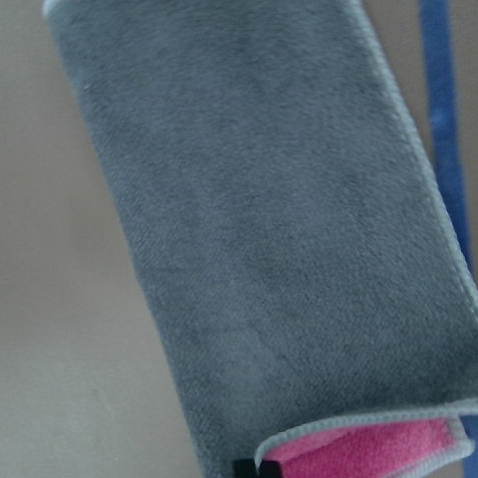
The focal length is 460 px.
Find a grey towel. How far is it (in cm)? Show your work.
Pixel: (277, 249)
Edge pixels: (136, 272), (431, 170)
Apparent size = sqrt((431 - 136)^2 + (272 - 170)^2) = 312 px
Physical size ≈ 13.6 cm
Distance from the camera = focal length * physical size / apparent size = 460 * 13.6 / 312 = 20.1 cm
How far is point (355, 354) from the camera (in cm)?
18.8
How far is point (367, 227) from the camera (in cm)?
18.6
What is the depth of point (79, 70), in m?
0.222
